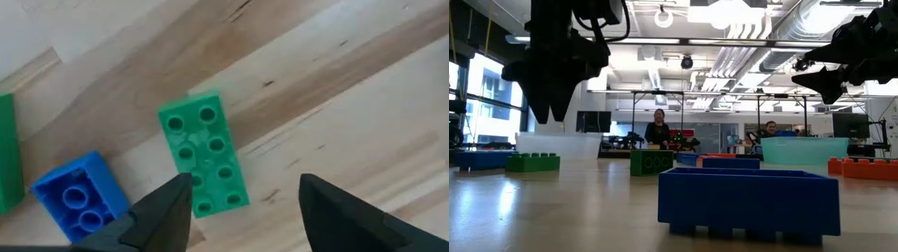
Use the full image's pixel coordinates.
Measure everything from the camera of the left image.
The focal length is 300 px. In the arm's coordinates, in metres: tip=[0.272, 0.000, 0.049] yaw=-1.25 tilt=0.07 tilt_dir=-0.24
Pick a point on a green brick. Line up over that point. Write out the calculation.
Green brick: at (204, 153)
Going straight down, the gripper lands at: (237, 139)
Gap right in the image ≈ -0.018 m
Gap up in the image ≈ -0.001 m
Image right, in the arm's axes = (cos(yaw), sin(yaw)) = (cos(-1.25), sin(-1.25)) = (0.315, -0.949)
Image up, in the arm's axes = (-sin(yaw), cos(yaw)) = (0.949, 0.315)
Move = gap right · image right + gap up · image up = -0.018 · (0.315, -0.949) + (-0.001) · (0.949, 0.315) = (-0.007, 0.017) m
New position = tip + move = (0.272, 0.000) + (-0.007, 0.017) = (0.265, 0.017) m
Length of the move = √((-0.007)² + 0.017²) = 0.018 m
Lined up to begin with (within 0.02 m)? 0.018 < 0.02, so yes
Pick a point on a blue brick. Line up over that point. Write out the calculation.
Blue brick: at (80, 196)
Going straight down, the gripper lands at: (237, 139)
Gap right in the image ≈ -0.083 m
Gap up in the image ≈ -0.026 m
Image right, in the arm's axes = (cos(yaw), sin(yaw)) = (cos(-1.25), sin(-1.25)) = (0.315, -0.949)
Image up, in the arm's axes = (-sin(yaw), cos(yaw)) = (0.949, 0.315)
Move = gap right · image right + gap up · image up = -0.083 · (0.315, -0.949) + (-0.026) · (0.949, 0.315) = (-0.051, 0.071) m
New position = tip + move = (0.272, 0.000) + (-0.051, 0.071) = (0.221, 0.071) m
Length of the move = √((-0.051)² + 0.071²) = 0.087 m
Lined up to begin with (within 0.02 m)? 0.087 ≥ 0.02, so no
